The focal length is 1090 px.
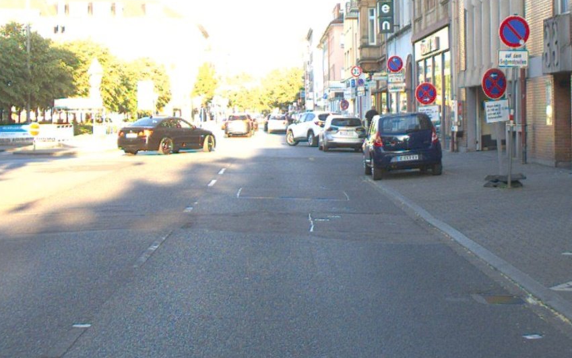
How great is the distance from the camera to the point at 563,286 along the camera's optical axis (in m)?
10.0

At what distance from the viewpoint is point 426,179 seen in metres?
24.9

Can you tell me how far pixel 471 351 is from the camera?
734cm

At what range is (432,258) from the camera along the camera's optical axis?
12.2 metres

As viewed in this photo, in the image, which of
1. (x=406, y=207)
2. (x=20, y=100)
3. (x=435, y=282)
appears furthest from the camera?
(x=20, y=100)

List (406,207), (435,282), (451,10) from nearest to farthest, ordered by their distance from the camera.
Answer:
(435,282) < (406,207) < (451,10)

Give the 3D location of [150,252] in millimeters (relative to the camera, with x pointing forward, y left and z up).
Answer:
(12074, 1490, -767)

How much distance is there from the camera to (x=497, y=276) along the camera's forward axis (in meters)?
11.1

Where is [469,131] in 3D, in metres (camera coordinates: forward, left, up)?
(36.92, -6.27, 1.56)

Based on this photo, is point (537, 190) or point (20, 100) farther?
point (20, 100)

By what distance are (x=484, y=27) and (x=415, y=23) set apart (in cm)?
1661

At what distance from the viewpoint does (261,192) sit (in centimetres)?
2135

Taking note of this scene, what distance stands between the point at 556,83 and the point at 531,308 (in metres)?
16.8

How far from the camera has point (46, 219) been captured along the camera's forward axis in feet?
55.5

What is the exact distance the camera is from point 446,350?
7.37m

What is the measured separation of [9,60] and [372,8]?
90.8ft

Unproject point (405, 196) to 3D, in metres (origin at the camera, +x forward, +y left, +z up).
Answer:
(20.76, -2.27, -0.32)

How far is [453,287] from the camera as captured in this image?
407 inches

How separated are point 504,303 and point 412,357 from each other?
2.64 m

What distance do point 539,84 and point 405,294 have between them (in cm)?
1799

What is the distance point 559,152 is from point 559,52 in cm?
246

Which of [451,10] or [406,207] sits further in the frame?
[451,10]
